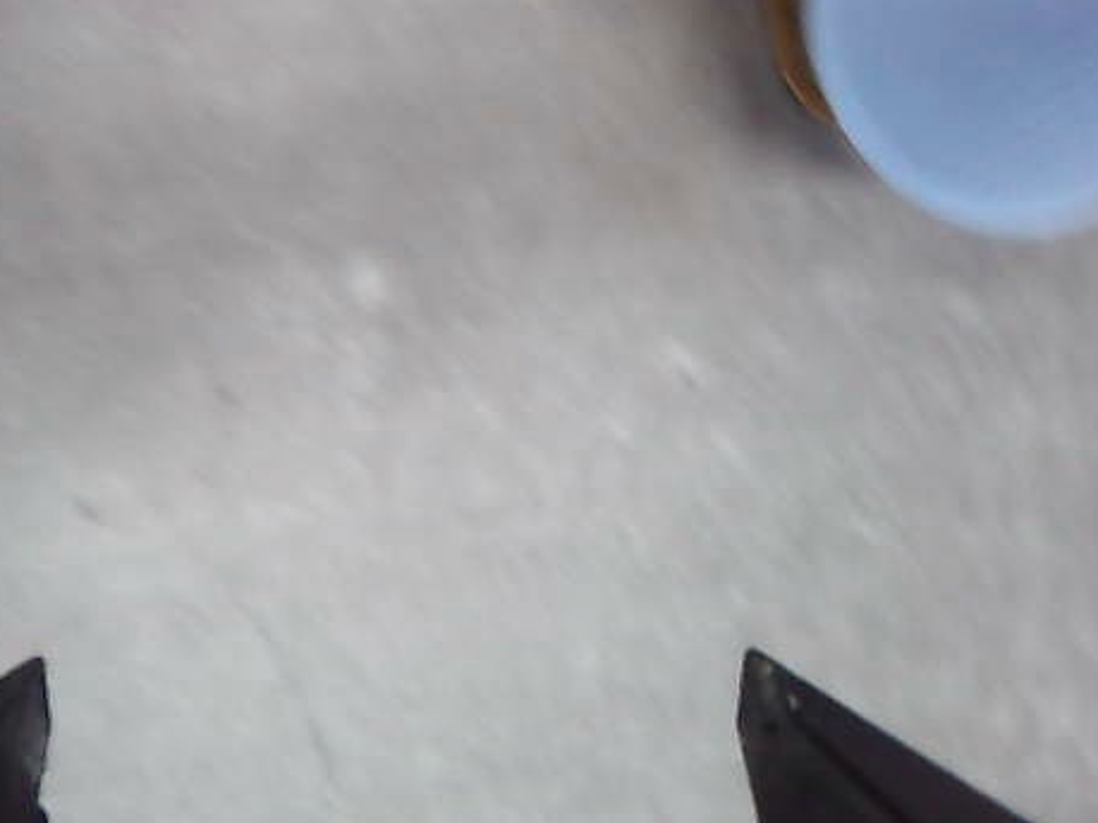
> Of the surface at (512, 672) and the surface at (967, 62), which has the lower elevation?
It's the surface at (512, 672).
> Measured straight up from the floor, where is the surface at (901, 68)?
Its height is 5.4 cm.
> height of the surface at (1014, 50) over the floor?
Its height is 5.9 cm.
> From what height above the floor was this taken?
The camera is at 25.8 cm.
